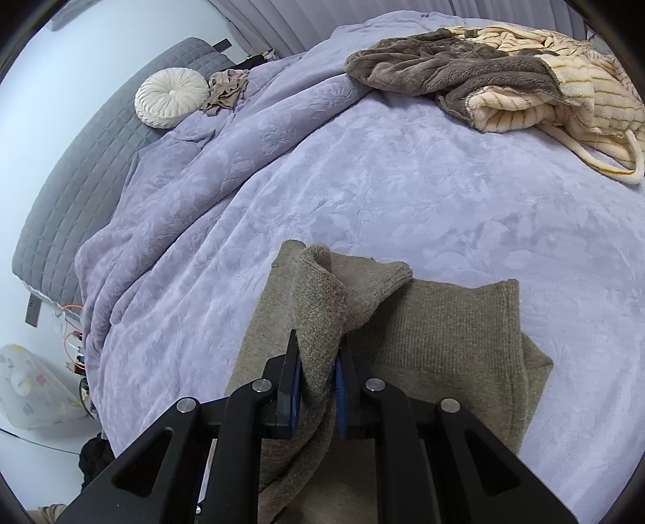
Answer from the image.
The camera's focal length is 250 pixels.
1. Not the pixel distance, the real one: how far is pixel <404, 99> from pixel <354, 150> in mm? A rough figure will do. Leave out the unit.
154
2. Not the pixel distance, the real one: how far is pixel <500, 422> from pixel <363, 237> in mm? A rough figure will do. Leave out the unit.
205
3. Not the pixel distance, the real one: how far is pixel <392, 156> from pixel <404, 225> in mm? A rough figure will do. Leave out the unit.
111
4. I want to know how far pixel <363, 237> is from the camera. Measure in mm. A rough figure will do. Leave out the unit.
245
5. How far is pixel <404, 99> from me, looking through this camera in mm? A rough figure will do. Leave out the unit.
320
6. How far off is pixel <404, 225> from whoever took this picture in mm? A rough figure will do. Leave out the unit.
230
